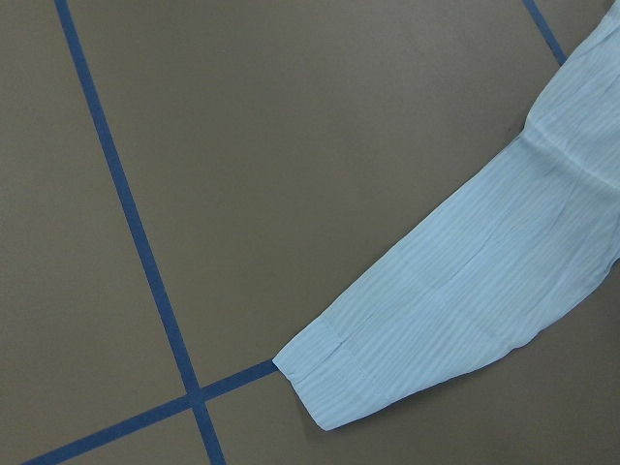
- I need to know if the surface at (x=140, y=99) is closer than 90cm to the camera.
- yes
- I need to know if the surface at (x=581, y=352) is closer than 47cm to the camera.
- yes
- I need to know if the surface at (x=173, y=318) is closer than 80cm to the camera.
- yes
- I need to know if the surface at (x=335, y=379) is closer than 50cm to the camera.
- yes
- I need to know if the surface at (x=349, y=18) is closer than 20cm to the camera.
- no
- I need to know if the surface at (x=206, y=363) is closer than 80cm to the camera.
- yes
